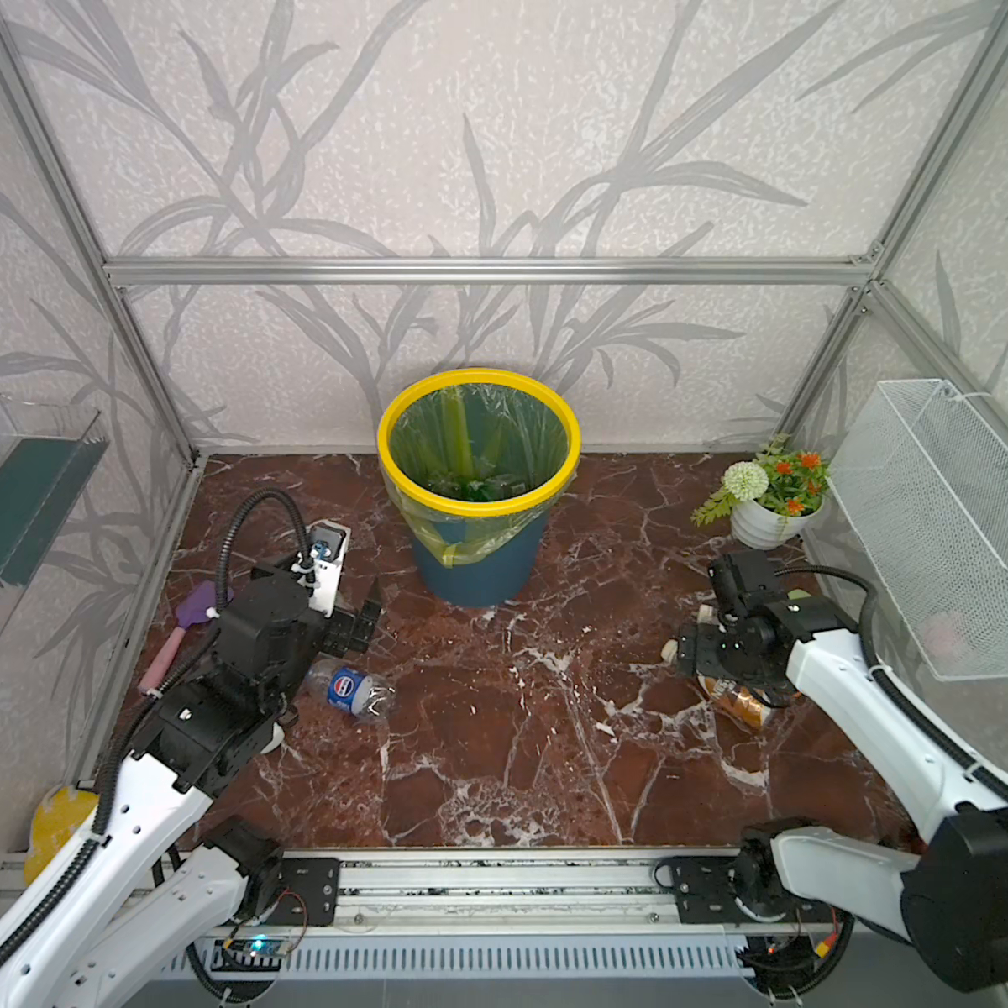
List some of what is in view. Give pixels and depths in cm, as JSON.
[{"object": "potted artificial flower plant", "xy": [766, 498], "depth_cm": 99.9}, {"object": "blue bin yellow rim", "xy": [474, 460], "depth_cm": 103.6}, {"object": "aluminium frame crossbar", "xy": [164, 267], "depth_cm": 97.3}, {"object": "green plastic bin liner", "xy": [476, 442], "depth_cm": 100.9}]
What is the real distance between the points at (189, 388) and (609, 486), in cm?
81.7
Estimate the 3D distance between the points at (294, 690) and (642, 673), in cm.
58.3
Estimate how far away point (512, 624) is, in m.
0.99
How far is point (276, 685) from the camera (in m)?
0.54
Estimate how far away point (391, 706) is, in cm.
87.8
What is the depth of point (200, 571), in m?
1.06
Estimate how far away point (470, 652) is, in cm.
96.3
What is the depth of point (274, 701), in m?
0.55
